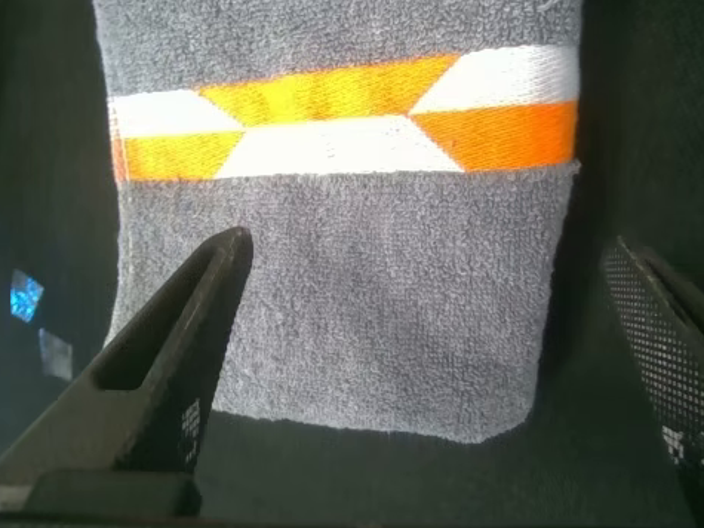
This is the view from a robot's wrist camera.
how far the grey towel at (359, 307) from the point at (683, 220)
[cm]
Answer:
11.4 centimeters
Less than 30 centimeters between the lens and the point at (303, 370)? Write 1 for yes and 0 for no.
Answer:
1
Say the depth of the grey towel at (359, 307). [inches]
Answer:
6.3 inches
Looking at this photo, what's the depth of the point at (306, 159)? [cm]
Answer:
16.1 centimeters
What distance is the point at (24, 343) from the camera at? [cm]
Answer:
28.7 centimeters
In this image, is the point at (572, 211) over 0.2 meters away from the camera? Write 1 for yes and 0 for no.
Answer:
0
